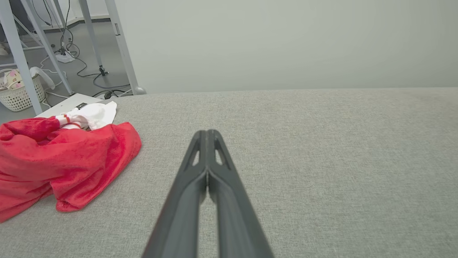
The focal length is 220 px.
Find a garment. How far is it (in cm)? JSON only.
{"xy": [50, 161], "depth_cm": 21.0}
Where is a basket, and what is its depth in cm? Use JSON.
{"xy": [16, 93], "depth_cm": 104.0}
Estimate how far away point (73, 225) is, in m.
0.229
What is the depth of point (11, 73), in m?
1.089
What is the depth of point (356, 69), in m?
0.559
